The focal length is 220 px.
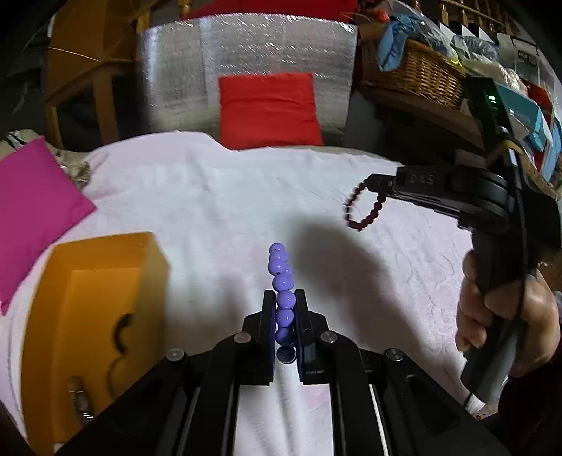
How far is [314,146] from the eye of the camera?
0.725 meters

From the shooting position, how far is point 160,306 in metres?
0.200

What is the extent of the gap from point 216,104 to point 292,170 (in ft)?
2.085

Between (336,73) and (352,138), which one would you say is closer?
(336,73)

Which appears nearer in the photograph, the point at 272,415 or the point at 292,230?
the point at 272,415

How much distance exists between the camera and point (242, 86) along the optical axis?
0.707 m

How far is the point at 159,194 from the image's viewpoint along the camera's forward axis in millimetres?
413

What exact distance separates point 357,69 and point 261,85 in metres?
0.457

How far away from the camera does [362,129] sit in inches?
37.46

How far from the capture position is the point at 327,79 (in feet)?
2.498

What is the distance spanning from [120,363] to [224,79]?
98.8cm

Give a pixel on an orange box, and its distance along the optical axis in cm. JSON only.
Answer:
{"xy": [101, 280], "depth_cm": 21.8}

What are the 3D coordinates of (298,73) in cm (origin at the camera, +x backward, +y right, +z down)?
(-73.2, 7.8, -73.6)

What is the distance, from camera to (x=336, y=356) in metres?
0.063

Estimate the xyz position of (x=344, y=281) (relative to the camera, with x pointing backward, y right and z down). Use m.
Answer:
(-0.249, 0.077, 0.049)

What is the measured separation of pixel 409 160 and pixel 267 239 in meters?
0.972

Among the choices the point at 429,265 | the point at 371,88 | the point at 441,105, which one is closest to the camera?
the point at 429,265

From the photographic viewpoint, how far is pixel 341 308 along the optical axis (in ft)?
0.733

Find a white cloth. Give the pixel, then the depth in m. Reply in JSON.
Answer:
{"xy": [217, 195], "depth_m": 0.388}
